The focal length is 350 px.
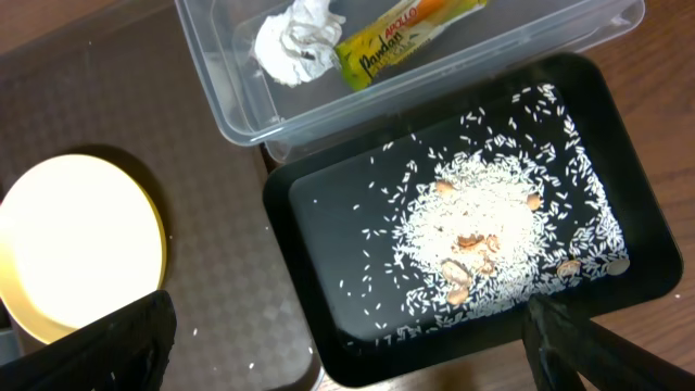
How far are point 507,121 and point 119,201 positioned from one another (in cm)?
36.7

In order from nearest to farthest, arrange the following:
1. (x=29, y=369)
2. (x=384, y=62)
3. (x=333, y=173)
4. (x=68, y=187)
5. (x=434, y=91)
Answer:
(x=29, y=369) → (x=434, y=91) → (x=384, y=62) → (x=333, y=173) → (x=68, y=187)

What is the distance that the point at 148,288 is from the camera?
336mm

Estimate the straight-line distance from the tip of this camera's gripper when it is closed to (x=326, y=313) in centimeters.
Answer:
22.9

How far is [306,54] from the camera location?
0.954ft

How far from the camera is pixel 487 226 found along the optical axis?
0.969 ft

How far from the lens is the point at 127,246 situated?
343 millimetres

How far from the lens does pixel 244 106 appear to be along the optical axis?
0.26m

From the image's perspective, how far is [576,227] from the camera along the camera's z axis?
28.6 centimetres

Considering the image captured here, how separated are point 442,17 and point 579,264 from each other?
0.751 feet

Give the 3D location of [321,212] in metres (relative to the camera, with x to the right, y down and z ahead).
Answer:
(-0.020, 0.017, 0.318)

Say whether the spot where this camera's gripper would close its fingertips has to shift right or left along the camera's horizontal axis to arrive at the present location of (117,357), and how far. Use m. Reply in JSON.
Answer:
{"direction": "left", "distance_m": 0.047}

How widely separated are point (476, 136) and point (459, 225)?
77mm

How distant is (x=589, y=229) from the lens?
0.28 m

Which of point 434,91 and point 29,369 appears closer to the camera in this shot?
point 29,369

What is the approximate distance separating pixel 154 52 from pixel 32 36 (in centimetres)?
14.5

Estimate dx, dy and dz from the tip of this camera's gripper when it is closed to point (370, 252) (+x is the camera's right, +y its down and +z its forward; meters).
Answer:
(0.024, 0.017, 0.216)

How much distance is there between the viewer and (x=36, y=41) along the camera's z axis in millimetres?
362

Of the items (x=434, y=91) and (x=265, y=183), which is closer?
(x=434, y=91)

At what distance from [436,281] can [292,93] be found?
209mm

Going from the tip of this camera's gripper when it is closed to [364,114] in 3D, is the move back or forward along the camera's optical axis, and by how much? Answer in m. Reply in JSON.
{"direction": "forward", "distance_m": 0.169}

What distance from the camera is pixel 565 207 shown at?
28.7 centimetres

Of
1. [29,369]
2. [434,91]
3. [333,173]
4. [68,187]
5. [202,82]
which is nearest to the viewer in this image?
[29,369]

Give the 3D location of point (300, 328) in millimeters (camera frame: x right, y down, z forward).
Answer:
(-40, 122, 318)

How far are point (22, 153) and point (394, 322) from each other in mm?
417

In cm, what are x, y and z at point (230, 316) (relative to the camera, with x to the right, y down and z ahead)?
(-10.6, 11.5, 32.9)
